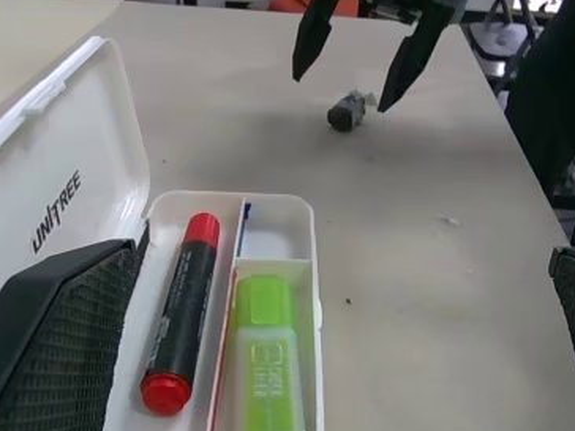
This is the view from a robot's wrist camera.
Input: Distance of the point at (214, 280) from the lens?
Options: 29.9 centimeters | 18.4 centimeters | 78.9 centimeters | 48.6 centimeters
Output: 29.9 centimeters
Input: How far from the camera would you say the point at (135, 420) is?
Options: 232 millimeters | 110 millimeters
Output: 232 millimeters
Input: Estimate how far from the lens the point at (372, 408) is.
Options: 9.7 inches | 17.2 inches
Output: 9.7 inches
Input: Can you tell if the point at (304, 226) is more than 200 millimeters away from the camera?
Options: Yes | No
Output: Yes
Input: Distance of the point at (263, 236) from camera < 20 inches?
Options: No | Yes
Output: Yes
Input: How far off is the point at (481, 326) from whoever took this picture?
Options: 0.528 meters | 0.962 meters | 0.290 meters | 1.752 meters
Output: 0.290 meters
